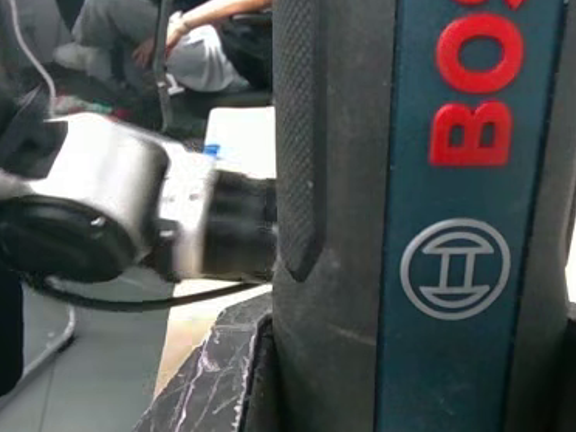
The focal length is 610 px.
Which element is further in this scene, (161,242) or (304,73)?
(161,242)

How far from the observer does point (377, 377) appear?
0.218 feet

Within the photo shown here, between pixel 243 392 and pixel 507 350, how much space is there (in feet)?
0.098

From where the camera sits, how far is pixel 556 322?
68 mm

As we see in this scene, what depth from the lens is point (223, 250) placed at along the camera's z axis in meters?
0.288

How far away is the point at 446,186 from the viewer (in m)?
0.059

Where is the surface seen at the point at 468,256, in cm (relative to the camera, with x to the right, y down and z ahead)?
(1.9, 0.4, 6.1)

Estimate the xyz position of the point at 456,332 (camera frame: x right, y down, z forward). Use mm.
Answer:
(18, 13, 64)

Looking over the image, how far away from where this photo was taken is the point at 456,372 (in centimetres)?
6.6

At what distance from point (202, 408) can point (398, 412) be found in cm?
2.2

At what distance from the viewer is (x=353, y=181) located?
6.1 cm

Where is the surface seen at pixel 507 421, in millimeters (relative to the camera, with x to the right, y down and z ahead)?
(27, 25, 70)

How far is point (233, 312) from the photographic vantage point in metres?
0.082

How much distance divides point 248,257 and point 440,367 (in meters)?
0.227

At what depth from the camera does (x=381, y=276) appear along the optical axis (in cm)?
6.2

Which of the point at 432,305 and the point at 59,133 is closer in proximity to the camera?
the point at 432,305

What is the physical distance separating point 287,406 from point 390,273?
27 mm

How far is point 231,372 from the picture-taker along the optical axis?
0.069m
